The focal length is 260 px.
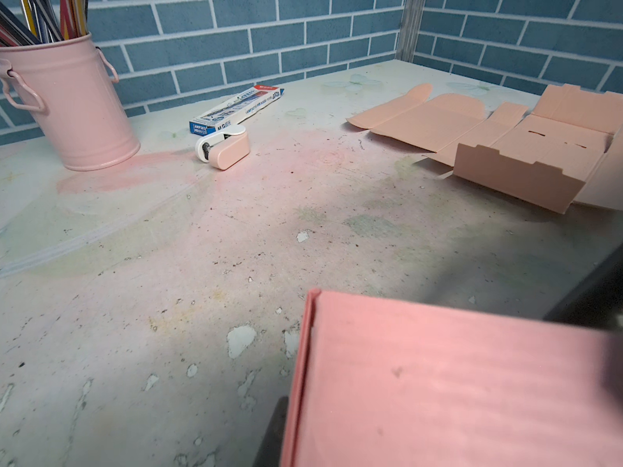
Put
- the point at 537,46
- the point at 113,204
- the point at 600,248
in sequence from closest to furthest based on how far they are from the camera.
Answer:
the point at 600,248
the point at 113,204
the point at 537,46

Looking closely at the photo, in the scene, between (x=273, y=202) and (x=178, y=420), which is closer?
(x=178, y=420)

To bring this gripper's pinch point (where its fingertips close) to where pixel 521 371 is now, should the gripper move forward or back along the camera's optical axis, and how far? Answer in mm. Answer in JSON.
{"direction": "back", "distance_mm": 23}

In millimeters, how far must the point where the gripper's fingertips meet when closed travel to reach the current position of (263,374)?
69

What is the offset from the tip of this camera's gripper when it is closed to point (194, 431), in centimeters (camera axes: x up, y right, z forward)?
(-4.0, -5.8, 4.0)

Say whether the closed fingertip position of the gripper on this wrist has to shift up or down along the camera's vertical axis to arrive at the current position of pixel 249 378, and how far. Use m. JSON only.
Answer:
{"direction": "down", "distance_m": 0.023}

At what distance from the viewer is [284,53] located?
58.7 cm

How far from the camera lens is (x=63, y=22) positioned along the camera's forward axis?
0.278 m

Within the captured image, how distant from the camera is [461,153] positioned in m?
0.269

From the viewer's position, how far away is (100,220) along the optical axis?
0.257 metres

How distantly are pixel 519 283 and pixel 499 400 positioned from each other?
0.578ft

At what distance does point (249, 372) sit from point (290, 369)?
0.082ft

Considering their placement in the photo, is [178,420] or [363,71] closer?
[178,420]

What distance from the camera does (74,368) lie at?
0.502 feet

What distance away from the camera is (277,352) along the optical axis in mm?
160

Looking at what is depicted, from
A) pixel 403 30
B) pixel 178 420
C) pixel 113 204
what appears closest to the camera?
pixel 178 420

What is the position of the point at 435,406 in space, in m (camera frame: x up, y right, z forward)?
(-0.039, 0.030, 0.061)

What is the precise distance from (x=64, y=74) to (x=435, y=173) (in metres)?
0.407

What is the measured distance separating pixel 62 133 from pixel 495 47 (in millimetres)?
787

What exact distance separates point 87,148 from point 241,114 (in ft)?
0.679

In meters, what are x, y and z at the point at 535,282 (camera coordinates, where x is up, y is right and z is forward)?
(-0.035, 0.168, 0.201)

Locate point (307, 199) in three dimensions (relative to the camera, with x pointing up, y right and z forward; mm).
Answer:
(32, -5, 278)

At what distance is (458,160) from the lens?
27.7 centimetres

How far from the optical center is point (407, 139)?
1.189 ft

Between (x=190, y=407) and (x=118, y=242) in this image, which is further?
(x=118, y=242)

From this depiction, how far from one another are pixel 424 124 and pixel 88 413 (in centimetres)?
46.9

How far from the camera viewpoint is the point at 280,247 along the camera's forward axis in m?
0.227
